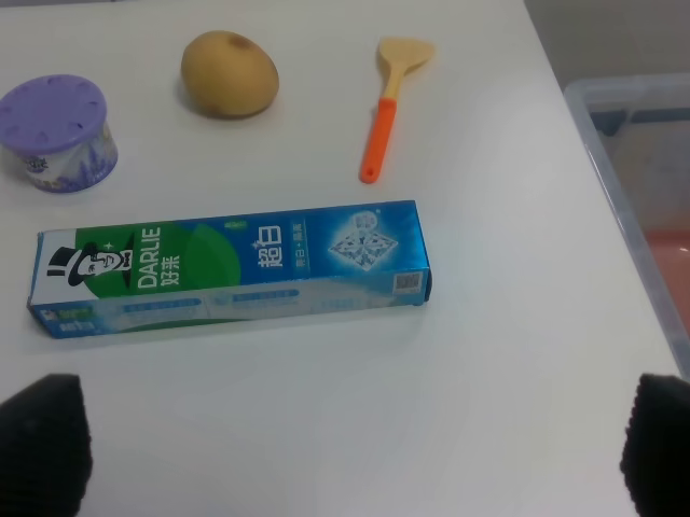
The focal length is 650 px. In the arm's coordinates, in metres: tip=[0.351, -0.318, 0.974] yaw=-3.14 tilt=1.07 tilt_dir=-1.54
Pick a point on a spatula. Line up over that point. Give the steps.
Spatula: pixel (390, 102)
Where the gripper would land: below the image
Gap right in the image: about 0.024 m
Gap up in the image: about 0.385 m
Image right, in the arm's axes = (cos(yaw), sin(yaw)) = (cos(-3.14), sin(-3.14)) = (-1.000, -0.002)
Image up, in the arm's axes = (-sin(yaw), cos(yaw)) = (0.002, -1.000)
Move = gap right * image right + gap up * image up = 0.024 * (-1.000, -0.002) + 0.385 * (0.002, -1.000) = (-0.023, -0.385) m
Goal = tip + move = (0.351, -0.318) + (-0.023, -0.385) = (0.328, -0.703) m
Length of the move = sqrt((-0.023)^2 + (-0.385)^2) = 0.386 m
Lined up already (within 0.02 m)? 0.386 >= 0.02, so no
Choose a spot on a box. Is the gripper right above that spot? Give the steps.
Box: pixel (232, 270)
Where the gripper would land: below the image
Gap right in the image: about -0.083 m
Gap up in the image: about 0.193 m
Image right, in the arm's axes = (cos(yaw), sin(yaw)) = (cos(-3.14), sin(-3.14)) = (-1.000, -0.002)
Image up, in the arm's axes = (-sin(yaw), cos(yaw)) = (0.002, -1.000)
Move = gap right * image right + gap up * image up = -0.083 * (-1.000, -0.002) + 0.193 * (0.002, -1.000) = (0.083, -0.193) m
Goal = tip + move = (0.351, -0.318) + (0.083, -0.193) = (0.434, -0.511) m
Length of the move = sqrt(0.083^2 + (-0.193)^2) = 0.210 m
Lined up (within 0.02 m)? 0.210 >= 0.02, so no
